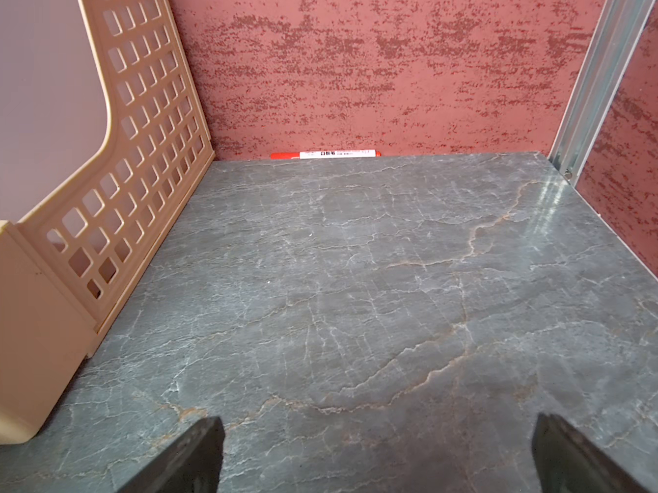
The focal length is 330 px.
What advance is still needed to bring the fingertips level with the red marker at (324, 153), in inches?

It's 15.0 inches.

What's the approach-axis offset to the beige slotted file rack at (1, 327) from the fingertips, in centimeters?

Around 6.7 centimeters to go.

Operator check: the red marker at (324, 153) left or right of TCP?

Going by the photo, left.

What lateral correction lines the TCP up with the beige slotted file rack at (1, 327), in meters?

0.188 meters to the left, roughly.

